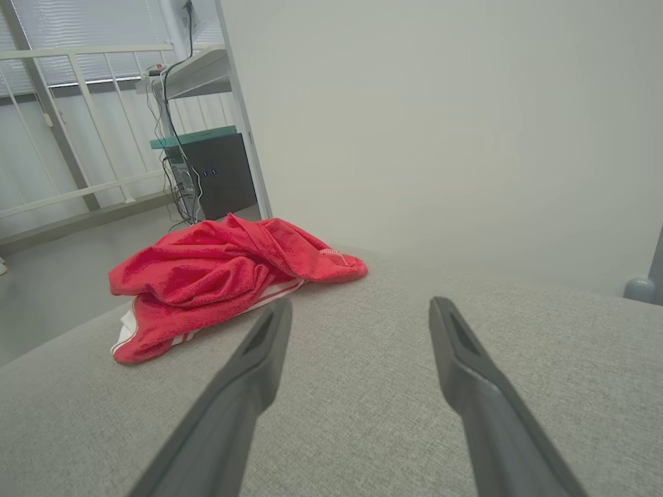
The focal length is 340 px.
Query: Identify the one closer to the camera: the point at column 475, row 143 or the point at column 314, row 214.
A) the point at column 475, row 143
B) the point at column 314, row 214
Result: A)
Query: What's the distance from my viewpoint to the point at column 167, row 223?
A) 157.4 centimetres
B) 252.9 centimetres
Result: B)
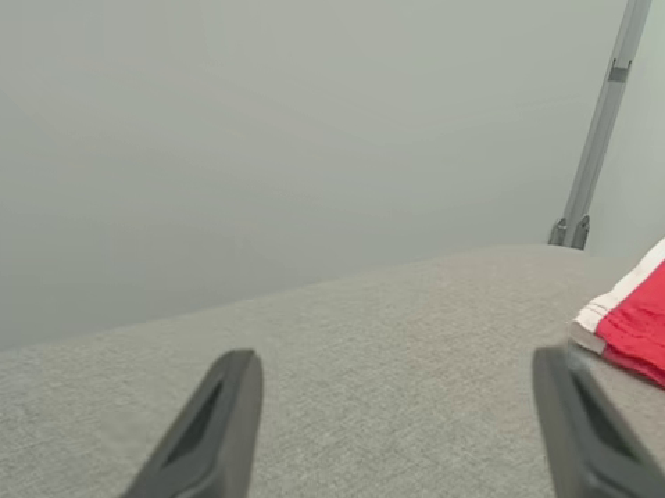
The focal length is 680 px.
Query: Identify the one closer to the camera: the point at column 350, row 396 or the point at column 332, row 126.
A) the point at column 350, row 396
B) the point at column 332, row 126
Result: A)
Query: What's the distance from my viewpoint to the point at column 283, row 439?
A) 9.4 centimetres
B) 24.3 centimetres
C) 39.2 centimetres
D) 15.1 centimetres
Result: B)
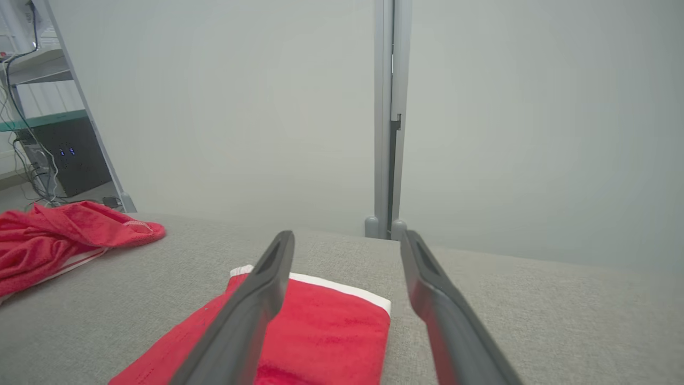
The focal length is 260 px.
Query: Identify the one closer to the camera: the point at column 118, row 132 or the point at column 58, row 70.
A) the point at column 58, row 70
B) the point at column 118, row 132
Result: B)
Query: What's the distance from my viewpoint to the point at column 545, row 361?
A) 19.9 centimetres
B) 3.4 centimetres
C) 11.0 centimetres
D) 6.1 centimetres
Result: A)
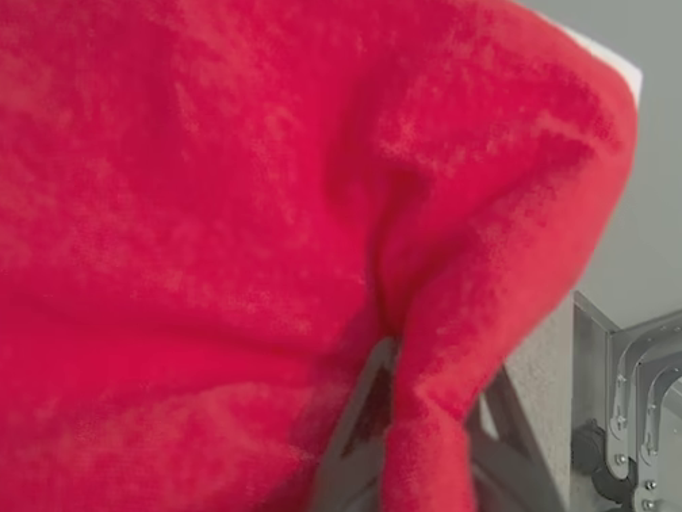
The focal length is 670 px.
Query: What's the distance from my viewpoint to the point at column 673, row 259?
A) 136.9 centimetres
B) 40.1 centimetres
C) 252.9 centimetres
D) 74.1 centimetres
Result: D)
